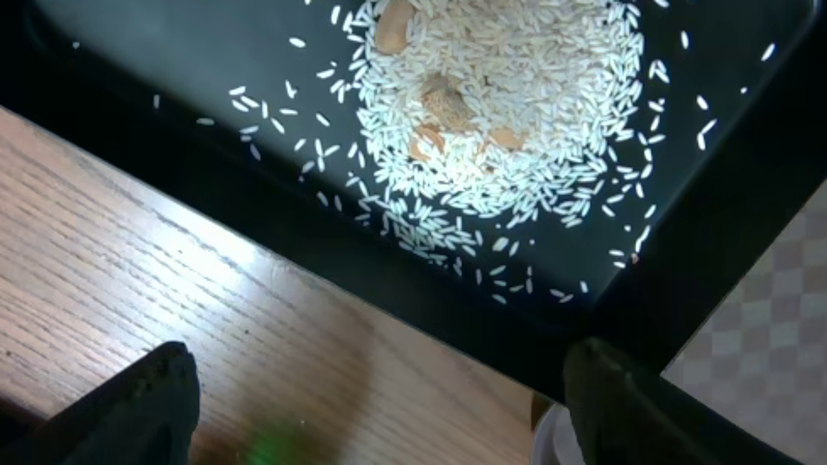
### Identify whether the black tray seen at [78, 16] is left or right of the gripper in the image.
Should be left.

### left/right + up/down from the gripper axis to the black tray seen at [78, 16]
The gripper should go 10.6 centimeters to the left and 3.8 centimeters up.

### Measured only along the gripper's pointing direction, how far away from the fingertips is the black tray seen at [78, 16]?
The black tray seen at [78, 16]: 12.8 centimeters.

